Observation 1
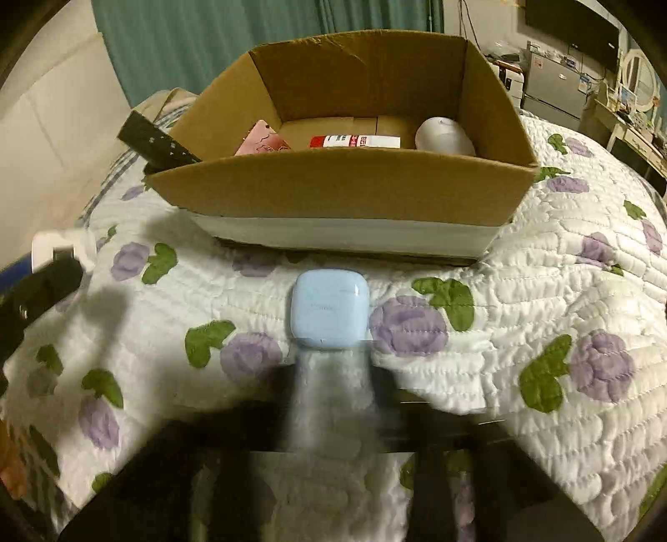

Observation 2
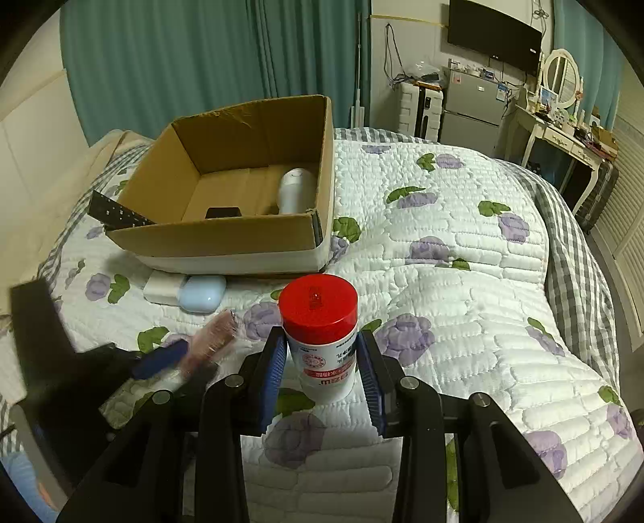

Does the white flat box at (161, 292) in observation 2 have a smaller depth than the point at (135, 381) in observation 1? no
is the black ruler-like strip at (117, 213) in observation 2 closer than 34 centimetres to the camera yes
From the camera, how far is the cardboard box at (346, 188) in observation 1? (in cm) 11.0 centimetres
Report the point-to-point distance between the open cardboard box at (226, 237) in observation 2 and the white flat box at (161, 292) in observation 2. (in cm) 12.3 centimetres
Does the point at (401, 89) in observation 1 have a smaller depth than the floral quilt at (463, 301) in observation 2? no
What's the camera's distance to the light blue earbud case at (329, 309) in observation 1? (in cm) 14.8 centimetres
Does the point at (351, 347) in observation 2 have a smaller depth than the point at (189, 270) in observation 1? yes
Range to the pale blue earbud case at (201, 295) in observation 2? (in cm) 22.8 centimetres
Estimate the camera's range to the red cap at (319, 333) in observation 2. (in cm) 9.6 centimetres
